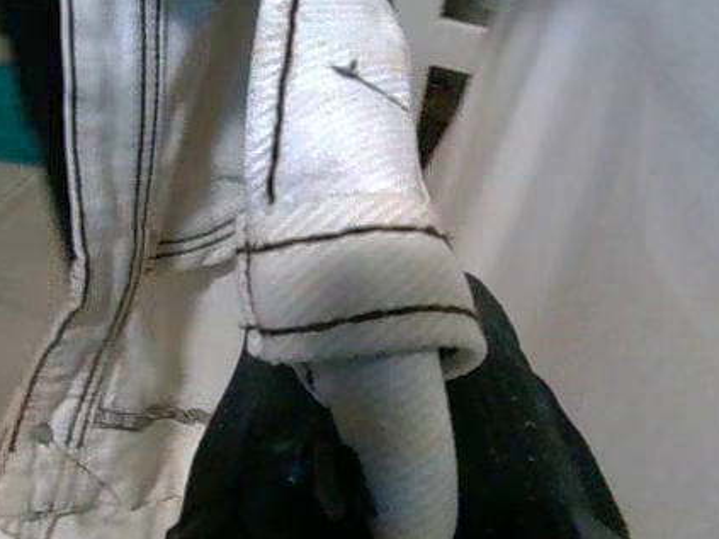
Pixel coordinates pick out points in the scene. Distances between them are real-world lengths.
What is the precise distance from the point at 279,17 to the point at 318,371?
36mm

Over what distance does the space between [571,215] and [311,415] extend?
0.275 meters

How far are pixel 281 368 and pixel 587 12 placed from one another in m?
0.267

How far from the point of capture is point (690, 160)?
0.262m

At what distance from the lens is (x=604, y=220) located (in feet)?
0.993

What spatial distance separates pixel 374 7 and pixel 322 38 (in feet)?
0.037

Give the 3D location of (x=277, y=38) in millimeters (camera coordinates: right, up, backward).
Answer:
(-8, 23, -67)

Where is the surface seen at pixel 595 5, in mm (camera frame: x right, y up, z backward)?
(94, 106, -279)

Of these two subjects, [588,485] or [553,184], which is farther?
[553,184]

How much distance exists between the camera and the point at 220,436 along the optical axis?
2.47 inches

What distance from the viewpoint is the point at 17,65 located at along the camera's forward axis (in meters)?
0.217

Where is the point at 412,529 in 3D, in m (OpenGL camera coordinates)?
(0.004, -0.022, -0.059)

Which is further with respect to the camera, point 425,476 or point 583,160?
point 583,160

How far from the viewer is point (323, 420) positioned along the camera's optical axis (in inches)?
2.39

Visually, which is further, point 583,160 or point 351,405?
point 583,160

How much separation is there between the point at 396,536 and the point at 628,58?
0.864ft

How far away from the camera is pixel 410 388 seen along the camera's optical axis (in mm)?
58

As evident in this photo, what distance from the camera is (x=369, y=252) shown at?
57 mm

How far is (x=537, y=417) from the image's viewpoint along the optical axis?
67 millimetres

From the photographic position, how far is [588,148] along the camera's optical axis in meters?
0.302

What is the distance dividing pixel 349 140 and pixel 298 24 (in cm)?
1.5
